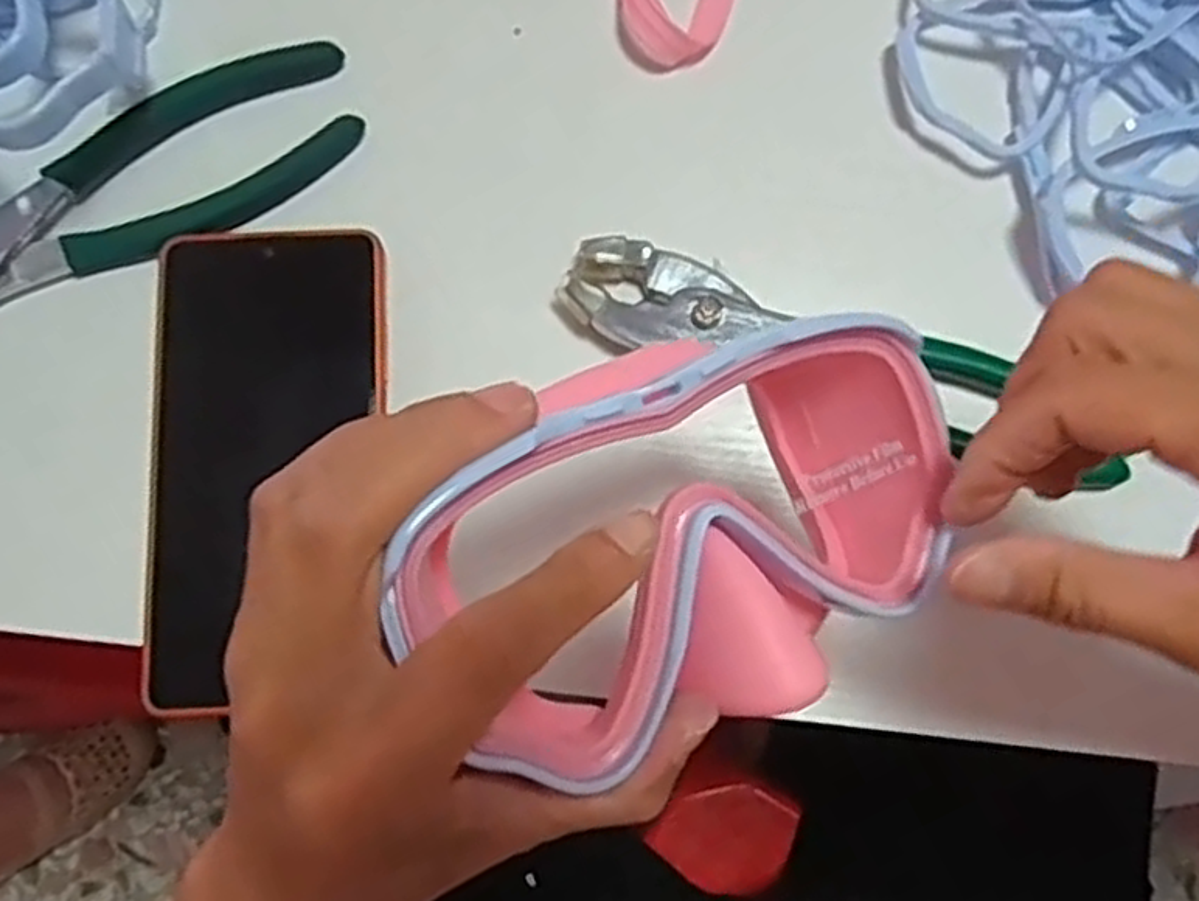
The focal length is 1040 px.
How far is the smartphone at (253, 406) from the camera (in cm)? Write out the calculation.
Opposite edges: (240, 234), (222, 715)
Real size parallel to the image plane ≈ 16.1 cm
Apparent size = √((240 − 222)² + (715 − 234)²) = 481 px
Distance from the camera = focal length × real size ÷ apparent size = 1040 × 16.1 ÷ 481 = 34.8 cm
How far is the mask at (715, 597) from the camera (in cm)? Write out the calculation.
Opposite edges: (394, 662), (947, 434)
Real size parallel to the image plane ≈ 14.4 cm
Apparent size = √((947 − 394)² + (662 − 434)²) = 598 px
Distance from the camera = focal length × real size ÷ apparent size = 1040 × 14.4 ÷ 598 = 25.0 cm
